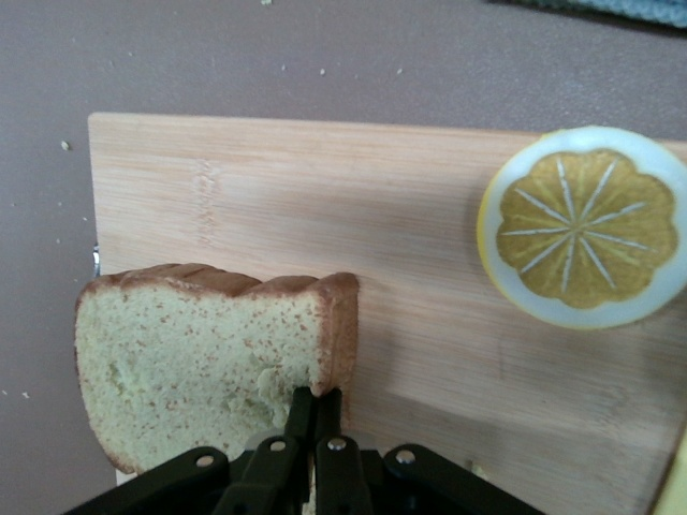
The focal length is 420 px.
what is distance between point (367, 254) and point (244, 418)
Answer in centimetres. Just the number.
8.0
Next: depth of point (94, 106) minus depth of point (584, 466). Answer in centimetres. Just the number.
7.0
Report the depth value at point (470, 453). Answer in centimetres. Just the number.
15.0
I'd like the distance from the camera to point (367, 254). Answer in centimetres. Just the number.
15.0
